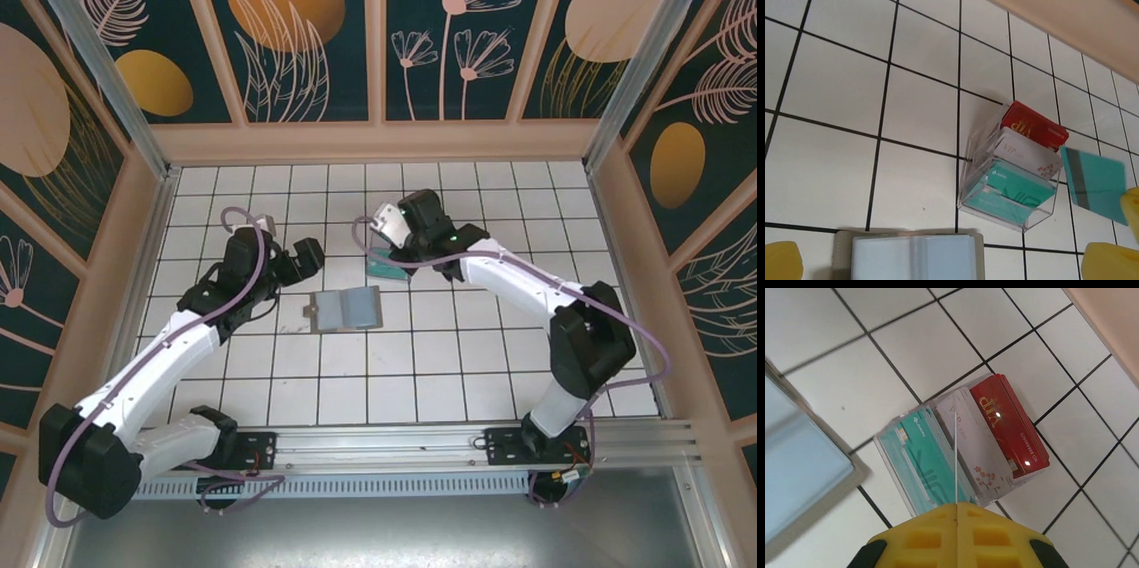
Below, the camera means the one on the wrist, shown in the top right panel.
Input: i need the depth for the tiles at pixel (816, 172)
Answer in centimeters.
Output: 25.8 centimeters.
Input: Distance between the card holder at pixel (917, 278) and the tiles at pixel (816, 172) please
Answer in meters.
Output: Just about 0.138 meters.
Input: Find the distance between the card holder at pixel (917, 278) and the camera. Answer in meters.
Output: 0.265 meters, roughly.
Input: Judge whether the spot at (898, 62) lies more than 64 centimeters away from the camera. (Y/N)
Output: N
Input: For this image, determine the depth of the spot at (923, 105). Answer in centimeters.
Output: It's roughly 35.0 centimeters from the lens.
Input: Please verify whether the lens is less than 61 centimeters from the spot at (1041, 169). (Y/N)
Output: Y
